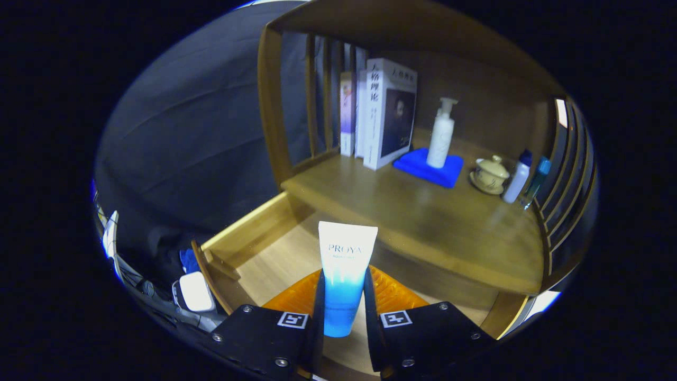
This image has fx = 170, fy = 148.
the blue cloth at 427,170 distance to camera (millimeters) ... 326
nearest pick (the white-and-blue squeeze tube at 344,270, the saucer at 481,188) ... white-and-blue squeeze tube
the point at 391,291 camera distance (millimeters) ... 87
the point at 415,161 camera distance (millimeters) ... 350
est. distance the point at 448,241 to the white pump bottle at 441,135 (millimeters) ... 249
